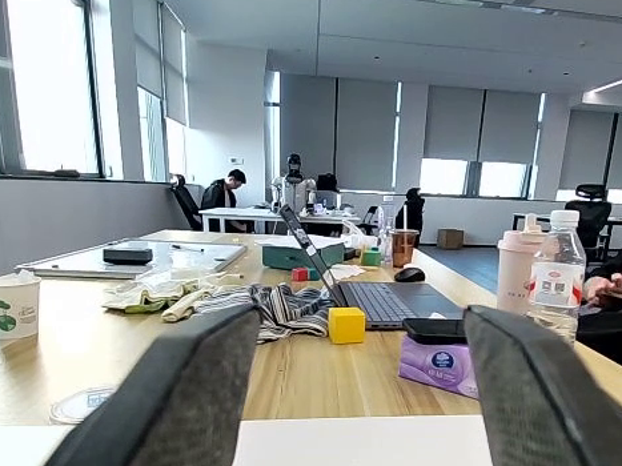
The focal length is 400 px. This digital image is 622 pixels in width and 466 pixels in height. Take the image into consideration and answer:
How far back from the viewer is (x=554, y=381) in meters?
0.057

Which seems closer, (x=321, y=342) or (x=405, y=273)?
(x=321, y=342)

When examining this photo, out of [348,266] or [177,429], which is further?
[348,266]

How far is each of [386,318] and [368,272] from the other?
1.351 feet

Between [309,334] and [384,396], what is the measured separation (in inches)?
7.73

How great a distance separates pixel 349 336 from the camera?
582 millimetres

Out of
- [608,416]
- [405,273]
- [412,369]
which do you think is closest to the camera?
[608,416]

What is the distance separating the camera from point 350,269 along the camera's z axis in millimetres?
1078

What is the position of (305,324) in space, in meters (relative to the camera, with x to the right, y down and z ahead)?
(-0.008, 0.143, 0.620)

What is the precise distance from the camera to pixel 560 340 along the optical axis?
0.065 m

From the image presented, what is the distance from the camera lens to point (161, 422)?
0.191ft

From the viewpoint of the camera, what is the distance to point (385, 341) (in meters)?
0.584

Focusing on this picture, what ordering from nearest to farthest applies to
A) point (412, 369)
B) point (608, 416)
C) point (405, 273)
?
point (608, 416), point (412, 369), point (405, 273)

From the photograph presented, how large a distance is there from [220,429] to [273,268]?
39.49 inches

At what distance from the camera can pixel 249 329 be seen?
93 mm

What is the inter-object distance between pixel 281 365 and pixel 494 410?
45.9 cm

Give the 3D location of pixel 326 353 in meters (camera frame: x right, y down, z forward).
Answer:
(0.022, 0.168, 0.546)

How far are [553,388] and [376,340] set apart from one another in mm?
555

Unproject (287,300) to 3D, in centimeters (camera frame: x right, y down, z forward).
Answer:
(-4.1, 11.7, 69.0)

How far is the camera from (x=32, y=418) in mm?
380

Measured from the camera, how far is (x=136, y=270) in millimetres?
927

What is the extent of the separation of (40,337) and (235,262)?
589mm

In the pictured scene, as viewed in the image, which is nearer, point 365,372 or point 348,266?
point 365,372
